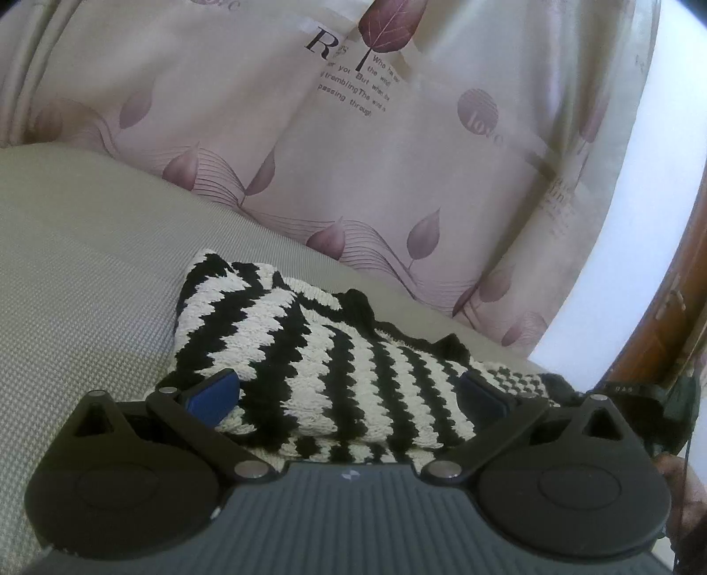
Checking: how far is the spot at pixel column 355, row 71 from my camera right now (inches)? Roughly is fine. about 14 inches
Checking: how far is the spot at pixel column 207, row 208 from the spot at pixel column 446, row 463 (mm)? about 446 millimetres
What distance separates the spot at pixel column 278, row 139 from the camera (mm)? about 418 millimetres
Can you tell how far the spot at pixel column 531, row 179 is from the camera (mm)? about 504 millimetres
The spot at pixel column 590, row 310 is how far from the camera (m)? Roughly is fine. about 0.67 metres
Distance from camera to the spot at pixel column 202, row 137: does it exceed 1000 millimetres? nope
